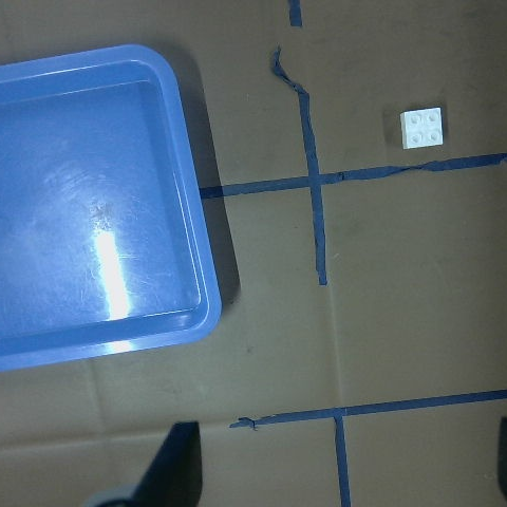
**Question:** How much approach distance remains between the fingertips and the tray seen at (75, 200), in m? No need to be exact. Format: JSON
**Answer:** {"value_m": 0.31}

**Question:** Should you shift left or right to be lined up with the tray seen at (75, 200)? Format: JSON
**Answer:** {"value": "left"}

